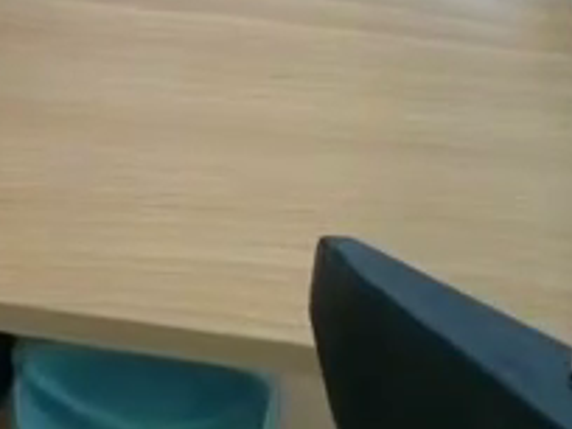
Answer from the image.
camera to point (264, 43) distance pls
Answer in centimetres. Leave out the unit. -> 29.0
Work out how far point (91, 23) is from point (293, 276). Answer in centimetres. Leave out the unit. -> 13.2
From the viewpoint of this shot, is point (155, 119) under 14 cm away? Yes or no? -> no
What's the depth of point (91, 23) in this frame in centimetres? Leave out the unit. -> 30.1
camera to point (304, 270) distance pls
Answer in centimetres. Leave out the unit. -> 21.8
